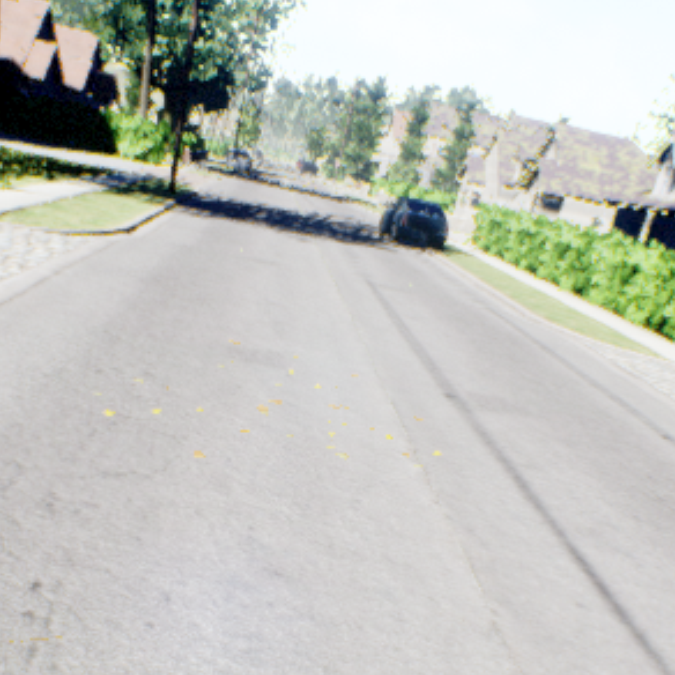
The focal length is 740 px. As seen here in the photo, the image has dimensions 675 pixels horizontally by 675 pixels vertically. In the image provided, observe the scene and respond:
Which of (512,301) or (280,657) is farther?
(512,301)

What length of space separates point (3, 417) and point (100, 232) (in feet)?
32.6

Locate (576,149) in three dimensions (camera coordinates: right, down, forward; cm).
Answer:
(1618, -1224, 5589)

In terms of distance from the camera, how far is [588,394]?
34.5 feet

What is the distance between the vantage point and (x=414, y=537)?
15.9 ft

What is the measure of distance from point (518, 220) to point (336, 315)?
19.2m

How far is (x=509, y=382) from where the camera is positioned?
10136 mm

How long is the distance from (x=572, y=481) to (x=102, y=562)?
4.52 m

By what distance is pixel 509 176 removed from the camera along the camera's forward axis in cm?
6820

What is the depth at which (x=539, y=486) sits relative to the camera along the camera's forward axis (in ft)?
21.0

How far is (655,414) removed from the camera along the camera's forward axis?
10172 mm

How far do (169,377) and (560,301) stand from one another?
15.6 meters

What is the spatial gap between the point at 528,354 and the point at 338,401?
575cm

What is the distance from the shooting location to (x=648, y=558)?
5.42 m

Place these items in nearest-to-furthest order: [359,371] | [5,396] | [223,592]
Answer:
[223,592]
[5,396]
[359,371]

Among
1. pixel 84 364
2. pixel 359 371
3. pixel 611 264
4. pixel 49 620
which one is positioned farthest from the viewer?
pixel 611 264

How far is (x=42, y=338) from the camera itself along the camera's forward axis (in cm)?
729

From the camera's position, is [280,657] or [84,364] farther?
[84,364]

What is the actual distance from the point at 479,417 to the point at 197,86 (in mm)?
63495

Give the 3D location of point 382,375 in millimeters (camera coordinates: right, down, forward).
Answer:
(518, 514, 9003)

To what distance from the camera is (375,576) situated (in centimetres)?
420

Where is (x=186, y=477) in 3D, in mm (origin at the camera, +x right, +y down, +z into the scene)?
(-1045, 971, 4928)

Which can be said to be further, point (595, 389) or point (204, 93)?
point (204, 93)
